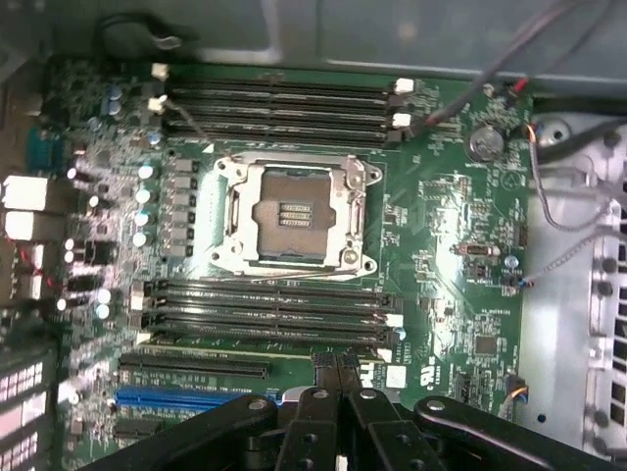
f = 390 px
camera depth of the spot at x=257, y=301 = 24 centimeters
straight-line distance the socket located at x=294, y=219 to the spot at x=70, y=253 = 14 centimeters
the socket located at x=294, y=219 camera distance = 24 centimeters
the spot at x=34, y=385 z-depth = 22 centimeters
more distant of the spot at x=243, y=421 / the spot at x=557, y=434 = The spot at x=557, y=434
the spot at x=241, y=217 depth (from camera) = 23 centimeters
